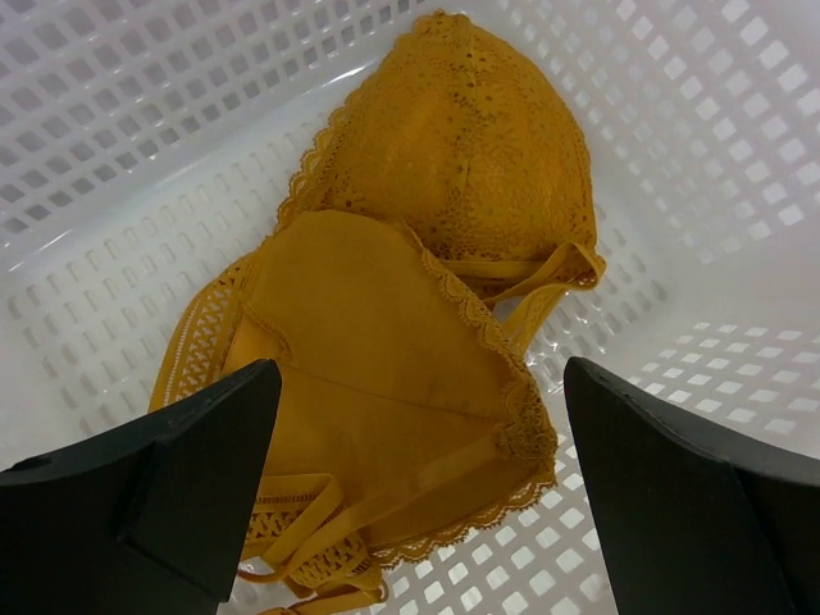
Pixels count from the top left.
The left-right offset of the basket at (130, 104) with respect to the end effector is 107 millimetres to the left.
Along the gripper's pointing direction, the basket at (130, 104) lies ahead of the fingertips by 92 millimetres.
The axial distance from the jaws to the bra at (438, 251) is 67 millimetres.
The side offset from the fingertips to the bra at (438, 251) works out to 7 millimetres to the right.
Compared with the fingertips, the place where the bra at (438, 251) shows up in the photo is higher.
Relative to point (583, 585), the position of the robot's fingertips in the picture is higher.
